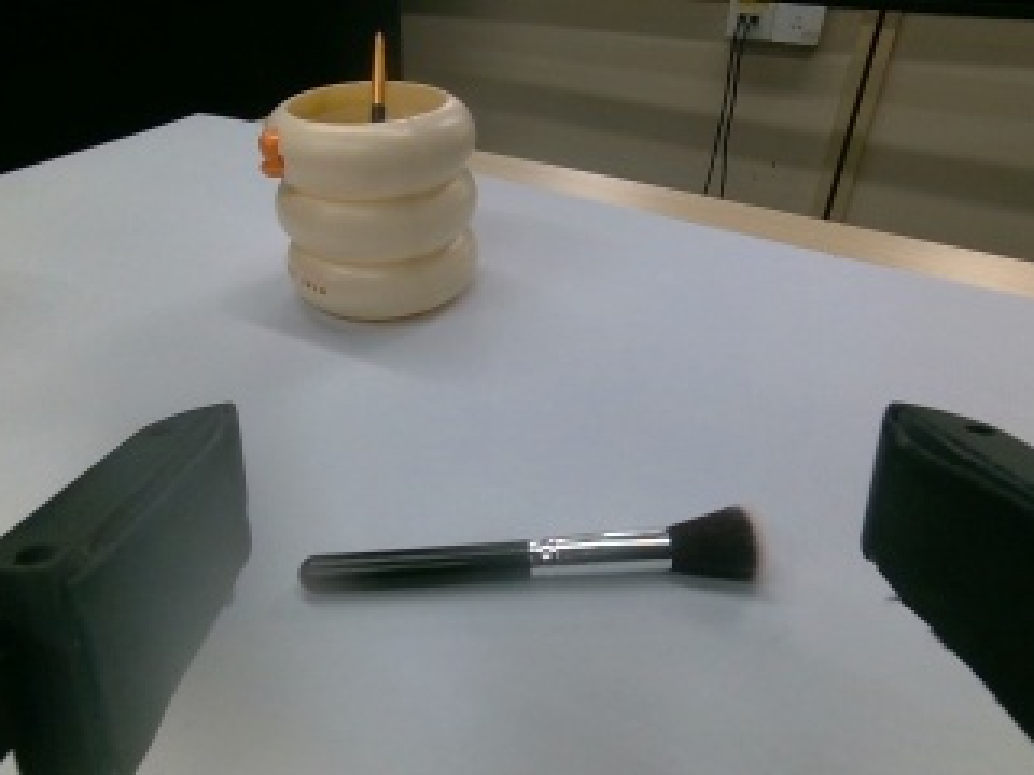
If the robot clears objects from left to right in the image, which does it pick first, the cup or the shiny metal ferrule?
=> The cup.
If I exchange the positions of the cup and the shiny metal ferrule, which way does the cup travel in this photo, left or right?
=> Right.
